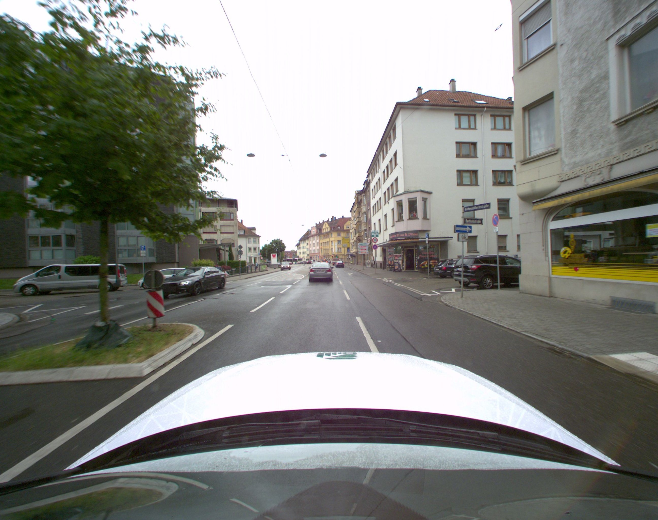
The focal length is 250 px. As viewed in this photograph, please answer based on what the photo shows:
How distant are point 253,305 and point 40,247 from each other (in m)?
25.6

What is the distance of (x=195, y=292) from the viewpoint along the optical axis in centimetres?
1251

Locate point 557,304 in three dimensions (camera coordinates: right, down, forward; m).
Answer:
(6.45, 1.30, 7.11)

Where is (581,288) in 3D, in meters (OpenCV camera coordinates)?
(7.27, 0.88, 7.22)

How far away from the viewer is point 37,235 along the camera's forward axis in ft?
69.0

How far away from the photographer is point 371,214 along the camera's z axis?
42093mm

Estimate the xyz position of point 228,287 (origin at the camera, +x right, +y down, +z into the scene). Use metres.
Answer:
(-6.69, 1.82, 15.65)

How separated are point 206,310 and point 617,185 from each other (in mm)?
11554

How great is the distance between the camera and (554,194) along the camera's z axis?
7.59 m

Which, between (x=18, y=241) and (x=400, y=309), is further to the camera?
(x=18, y=241)

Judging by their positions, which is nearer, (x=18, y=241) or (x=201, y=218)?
(x=201, y=218)

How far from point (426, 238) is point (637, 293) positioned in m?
16.2

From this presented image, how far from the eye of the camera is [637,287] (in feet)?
19.3

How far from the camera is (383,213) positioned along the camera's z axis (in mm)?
32563

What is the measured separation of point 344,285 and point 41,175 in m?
11.8

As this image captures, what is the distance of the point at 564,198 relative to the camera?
23.9 ft

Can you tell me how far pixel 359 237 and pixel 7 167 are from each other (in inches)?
2092

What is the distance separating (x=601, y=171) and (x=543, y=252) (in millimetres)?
2837

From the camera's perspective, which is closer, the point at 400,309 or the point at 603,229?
the point at 400,309

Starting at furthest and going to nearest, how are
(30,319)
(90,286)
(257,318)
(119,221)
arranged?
(90,286), (30,319), (257,318), (119,221)

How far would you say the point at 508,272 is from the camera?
1216 cm

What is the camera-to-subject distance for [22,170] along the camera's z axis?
12.4 feet

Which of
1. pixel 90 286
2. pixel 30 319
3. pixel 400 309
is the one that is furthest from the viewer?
pixel 90 286
